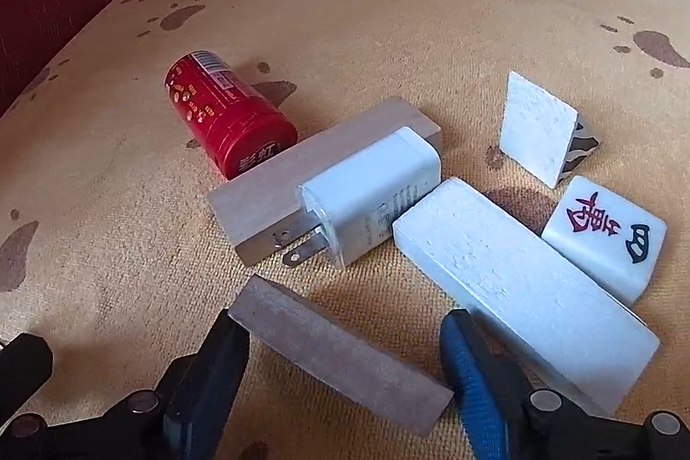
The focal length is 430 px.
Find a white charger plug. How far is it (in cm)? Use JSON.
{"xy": [366, 204], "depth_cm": 12.6}
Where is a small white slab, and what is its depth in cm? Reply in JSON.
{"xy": [540, 128], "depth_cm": 13.8}
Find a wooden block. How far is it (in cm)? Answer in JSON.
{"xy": [276, 183], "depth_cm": 15.3}
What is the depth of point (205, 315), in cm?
14.0
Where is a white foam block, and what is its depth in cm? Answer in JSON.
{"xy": [526, 294], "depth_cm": 11.3}
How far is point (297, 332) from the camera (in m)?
0.100
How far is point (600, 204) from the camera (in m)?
0.122
